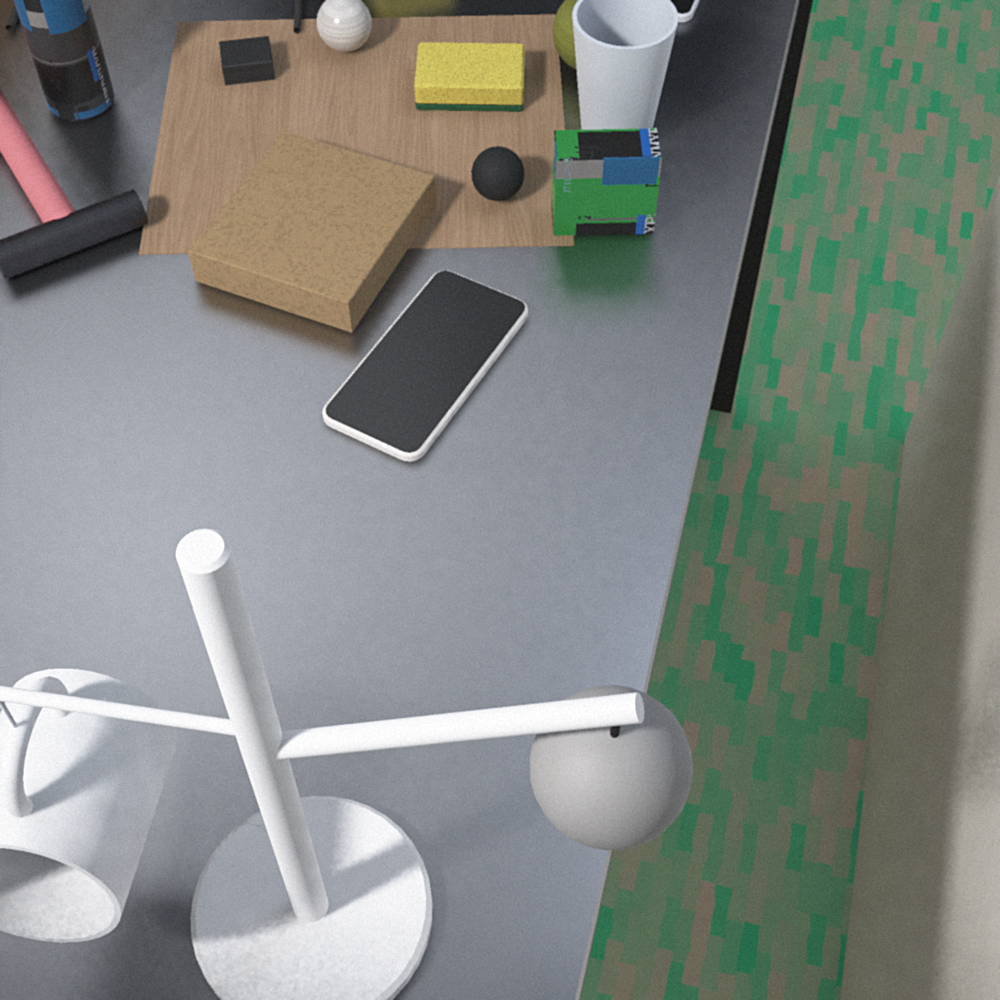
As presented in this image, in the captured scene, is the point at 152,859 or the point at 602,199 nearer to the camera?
the point at 152,859

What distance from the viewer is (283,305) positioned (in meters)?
1.023

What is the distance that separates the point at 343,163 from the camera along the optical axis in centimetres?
107.2

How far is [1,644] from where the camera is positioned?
87.0 centimetres

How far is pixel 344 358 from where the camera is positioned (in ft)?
3.288

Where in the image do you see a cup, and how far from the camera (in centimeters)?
(620, 71), 104.6 centimeters

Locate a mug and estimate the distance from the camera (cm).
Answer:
(75, 807), 63.9 cm

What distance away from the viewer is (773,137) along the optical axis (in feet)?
5.666

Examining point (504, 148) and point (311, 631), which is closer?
point (311, 631)

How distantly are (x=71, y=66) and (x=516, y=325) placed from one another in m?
0.407

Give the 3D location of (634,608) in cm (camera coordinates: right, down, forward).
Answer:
(8.2, 6.6, 88.4)

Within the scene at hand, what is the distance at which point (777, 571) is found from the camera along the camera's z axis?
1980 mm

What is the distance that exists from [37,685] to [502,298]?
491mm

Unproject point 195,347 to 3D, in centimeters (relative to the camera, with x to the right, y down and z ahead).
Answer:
(-21.1, -10.6, 100.9)

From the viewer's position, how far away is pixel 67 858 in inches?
24.55

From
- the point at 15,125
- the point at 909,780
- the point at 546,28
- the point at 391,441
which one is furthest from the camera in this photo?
the point at 909,780

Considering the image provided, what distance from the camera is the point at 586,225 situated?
1.062 metres

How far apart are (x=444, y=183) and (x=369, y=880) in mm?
555

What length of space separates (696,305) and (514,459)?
0.189 m
